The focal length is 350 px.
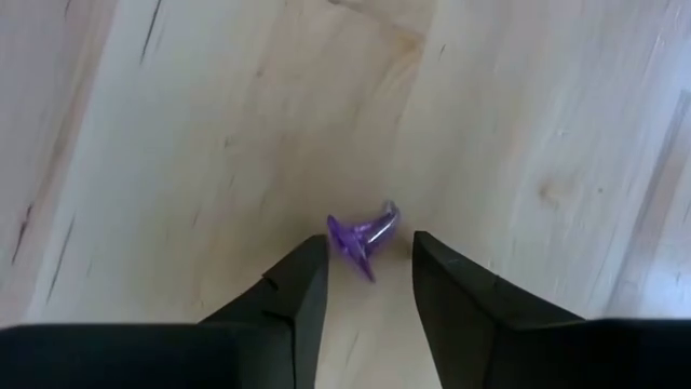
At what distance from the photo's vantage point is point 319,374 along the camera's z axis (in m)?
0.108

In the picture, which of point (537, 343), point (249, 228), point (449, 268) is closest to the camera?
point (537, 343)

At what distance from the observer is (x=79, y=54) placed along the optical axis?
97mm

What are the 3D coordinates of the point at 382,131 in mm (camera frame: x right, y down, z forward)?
(12, -19, 105)

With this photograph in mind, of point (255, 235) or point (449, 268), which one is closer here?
point (449, 268)

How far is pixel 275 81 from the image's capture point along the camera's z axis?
10.2cm

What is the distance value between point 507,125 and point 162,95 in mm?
104

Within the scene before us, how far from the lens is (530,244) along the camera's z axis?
11.2cm

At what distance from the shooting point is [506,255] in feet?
0.365

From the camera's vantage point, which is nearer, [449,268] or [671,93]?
[449,268]

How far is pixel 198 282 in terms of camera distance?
0.103m

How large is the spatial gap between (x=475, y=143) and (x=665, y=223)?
7.2 centimetres

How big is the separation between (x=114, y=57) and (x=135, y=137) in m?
0.023

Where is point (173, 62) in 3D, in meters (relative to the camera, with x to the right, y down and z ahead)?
(-0.048, -0.037, 0.099)

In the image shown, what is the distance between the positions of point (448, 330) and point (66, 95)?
11.8 cm

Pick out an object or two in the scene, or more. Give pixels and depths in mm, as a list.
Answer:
- tiny purple trinket [364,238]: 106 mm

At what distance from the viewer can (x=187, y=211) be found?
102 mm

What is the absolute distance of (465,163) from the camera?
10.8 cm
